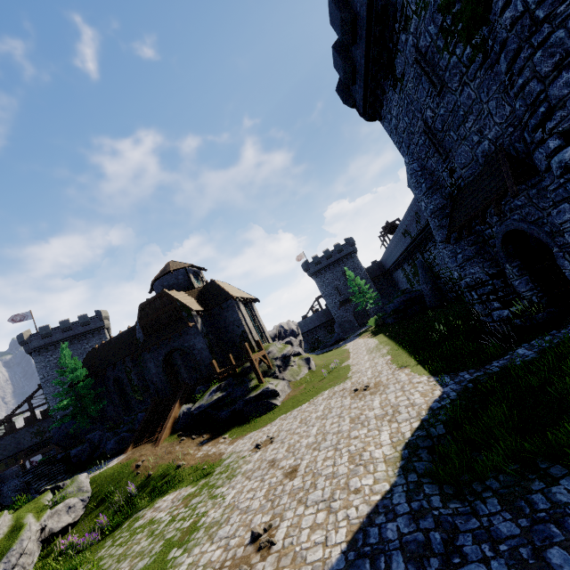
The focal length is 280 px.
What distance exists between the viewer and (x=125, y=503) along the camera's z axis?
13.8 m

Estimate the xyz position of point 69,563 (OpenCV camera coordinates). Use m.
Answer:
(-7.87, 10.19, 10.43)

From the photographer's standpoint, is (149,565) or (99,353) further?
(99,353)

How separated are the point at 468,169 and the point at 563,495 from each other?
1094 centimetres

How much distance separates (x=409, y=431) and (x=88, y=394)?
3145 centimetres

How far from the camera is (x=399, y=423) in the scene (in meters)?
9.05

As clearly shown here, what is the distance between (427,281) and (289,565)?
109 feet

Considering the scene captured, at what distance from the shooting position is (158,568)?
7.45m

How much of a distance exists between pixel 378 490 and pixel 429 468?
4.00ft

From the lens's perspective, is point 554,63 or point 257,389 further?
point 257,389

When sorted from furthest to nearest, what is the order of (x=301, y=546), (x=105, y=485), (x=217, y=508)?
1. (x=105, y=485)
2. (x=217, y=508)
3. (x=301, y=546)

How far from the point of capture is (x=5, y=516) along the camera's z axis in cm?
1256

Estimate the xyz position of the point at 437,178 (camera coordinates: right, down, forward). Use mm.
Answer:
(7545, -5257, 14078)

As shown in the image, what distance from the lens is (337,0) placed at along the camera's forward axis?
12.6 metres

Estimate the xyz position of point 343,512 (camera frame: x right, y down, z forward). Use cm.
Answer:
(125, 488, 612)

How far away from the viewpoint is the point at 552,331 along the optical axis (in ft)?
34.2

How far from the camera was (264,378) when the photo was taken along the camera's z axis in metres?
23.3

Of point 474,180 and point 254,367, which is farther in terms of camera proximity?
point 254,367

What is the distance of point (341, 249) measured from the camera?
57281 millimetres

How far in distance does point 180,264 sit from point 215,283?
547 centimetres

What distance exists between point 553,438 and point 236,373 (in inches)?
854

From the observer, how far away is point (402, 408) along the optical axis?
9.95 m

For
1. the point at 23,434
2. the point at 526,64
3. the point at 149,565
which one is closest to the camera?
the point at 526,64
